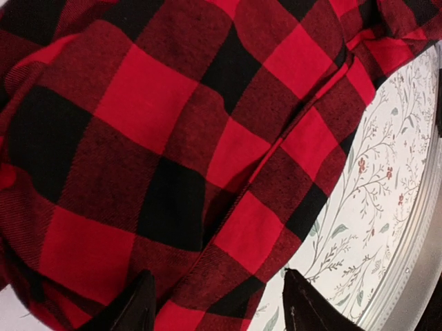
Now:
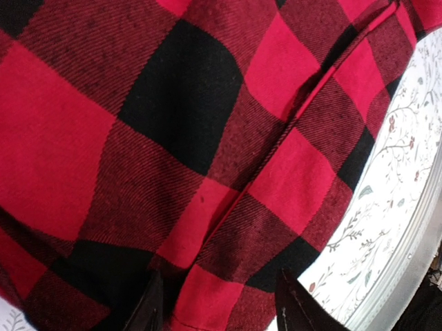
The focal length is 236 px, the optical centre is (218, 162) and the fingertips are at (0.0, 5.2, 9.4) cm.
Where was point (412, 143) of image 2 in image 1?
[390, 173]
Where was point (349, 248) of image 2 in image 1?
[331, 277]
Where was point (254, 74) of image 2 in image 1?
[214, 171]
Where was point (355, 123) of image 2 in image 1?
[301, 182]
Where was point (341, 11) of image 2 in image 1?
[291, 93]
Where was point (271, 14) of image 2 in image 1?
[223, 122]
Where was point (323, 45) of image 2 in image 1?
[276, 128]
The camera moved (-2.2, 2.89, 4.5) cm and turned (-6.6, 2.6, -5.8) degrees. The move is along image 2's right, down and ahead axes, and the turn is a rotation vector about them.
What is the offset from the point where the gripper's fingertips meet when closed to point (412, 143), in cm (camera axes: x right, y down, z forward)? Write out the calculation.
In image 1: (390, 173)
Lens distortion: too large to triangulate
Depth by eye ≈ 21.2 cm
Right of the camera ≈ 22.8 cm
Down from the camera ≈ -2.3 cm
Offset = (right, down, depth) - fingertips = (22.8, -2.3, 21.2) - (0.0, 5.2, 9.4) = (22.8, -7.5, 11.8) cm
Between the fingers? no
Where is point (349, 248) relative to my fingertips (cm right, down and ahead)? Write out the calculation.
In image 1: (331, 277)
Lens distortion: too large to triangulate
Depth by eye ≈ 18.0 cm
Right of the camera ≈ 11.8 cm
Down from the camera ≈ 7.8 cm
Offset = (right, down, depth) - fingertips = (11.8, 7.8, 18.0) - (0.0, 5.2, 9.4) = (11.8, 2.6, 8.6) cm
Between the fingers? no
